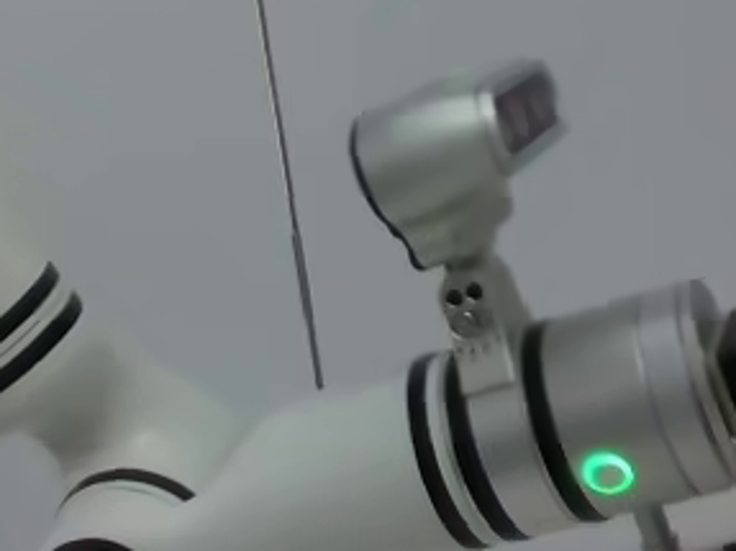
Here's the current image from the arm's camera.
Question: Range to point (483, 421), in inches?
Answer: 19.1

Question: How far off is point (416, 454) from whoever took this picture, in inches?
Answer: 19.3

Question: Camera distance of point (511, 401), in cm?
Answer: 48.3

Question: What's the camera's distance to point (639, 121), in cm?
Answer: 85.1

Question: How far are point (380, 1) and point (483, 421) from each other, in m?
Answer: 0.389

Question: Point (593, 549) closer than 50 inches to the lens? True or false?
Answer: True

